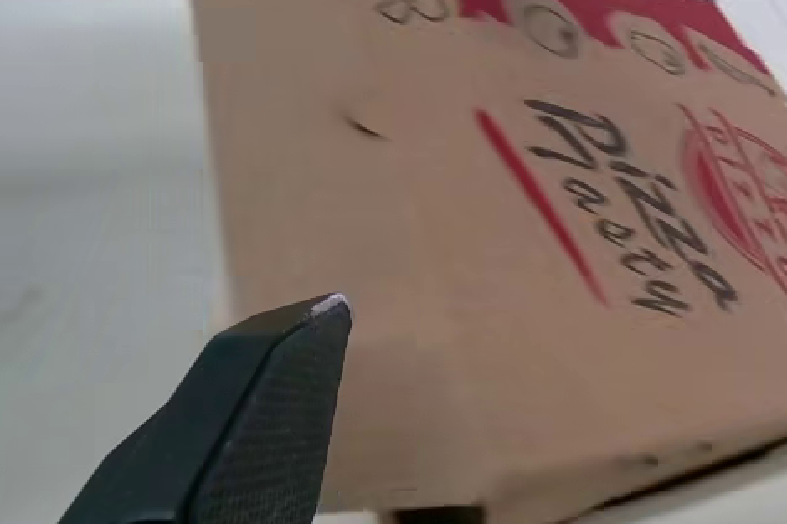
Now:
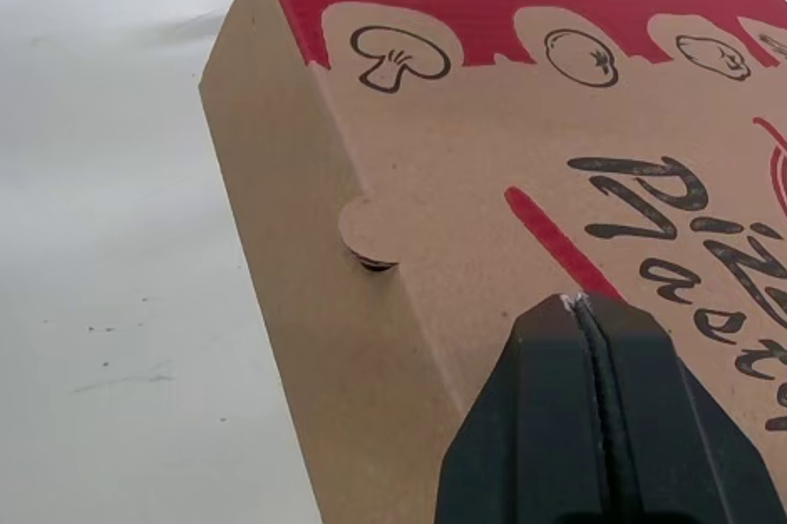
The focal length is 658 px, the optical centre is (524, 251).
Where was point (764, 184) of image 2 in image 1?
[673, 151]
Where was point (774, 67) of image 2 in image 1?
[704, 71]
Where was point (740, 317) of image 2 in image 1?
[632, 231]
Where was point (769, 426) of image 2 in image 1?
[635, 301]
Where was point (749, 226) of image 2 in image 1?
[654, 176]
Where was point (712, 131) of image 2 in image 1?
[641, 105]
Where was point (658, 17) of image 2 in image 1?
[620, 14]
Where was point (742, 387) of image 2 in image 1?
[620, 273]
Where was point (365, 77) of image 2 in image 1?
[380, 8]
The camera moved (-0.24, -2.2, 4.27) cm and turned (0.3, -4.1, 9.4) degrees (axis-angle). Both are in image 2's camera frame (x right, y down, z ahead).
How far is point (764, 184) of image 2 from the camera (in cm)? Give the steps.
In image 1: (673, 151)
Lens distortion: small
Without the rotation = (673, 151) rotated by (-0.3, 4.1, -9.4) degrees = (704, 125)
Shift in x = 704 - 764 = -60 px
Pixels from centre = 704 - 524 = 180 px
Depth = (focal length · move right - pixels from centre · move ahead) / shift = (658 · (-0.24) - 180 · 4.27) / (-60) = (-157.92 - 768.6) / (-60) = -926.52 / (-60) = 15.4 cm
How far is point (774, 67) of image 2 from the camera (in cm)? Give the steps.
In image 1: (704, 71)
Lens distortion: small
Without the rotation = (704, 71) rotated by (-0.3, 4.1, -9.4) degrees = (723, 40)
Shift in x = 723 - 774 = -51 px
Pixels from centre = 723 - 524 = 199 px
Depth = (focal length · move right - pixels from centre · move ahead) / shift = (658 · (-0.24) - 199 · 4.27) / (-51) = (-157.92 - 849.73) / (-51) = -1007.65 / (-51) = 19.8 cm
